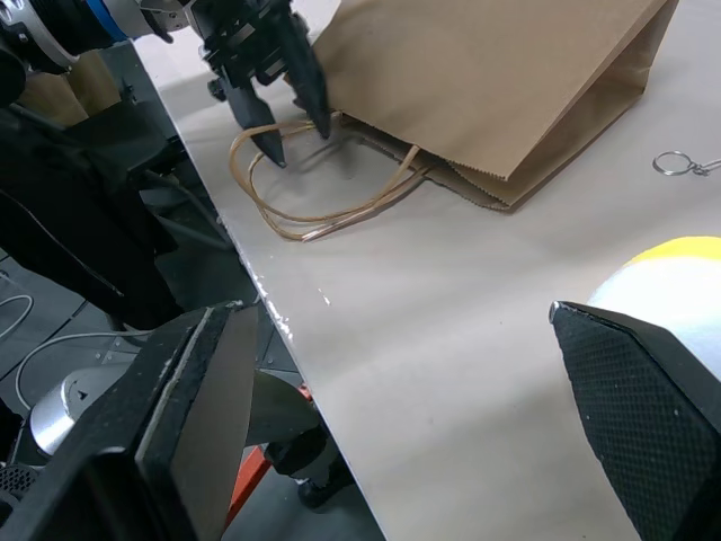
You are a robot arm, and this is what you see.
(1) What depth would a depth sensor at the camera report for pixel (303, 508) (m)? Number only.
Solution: 0.861
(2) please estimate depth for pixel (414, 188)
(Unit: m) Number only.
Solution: 0.266
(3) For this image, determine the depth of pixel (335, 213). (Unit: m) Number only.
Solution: 0.268
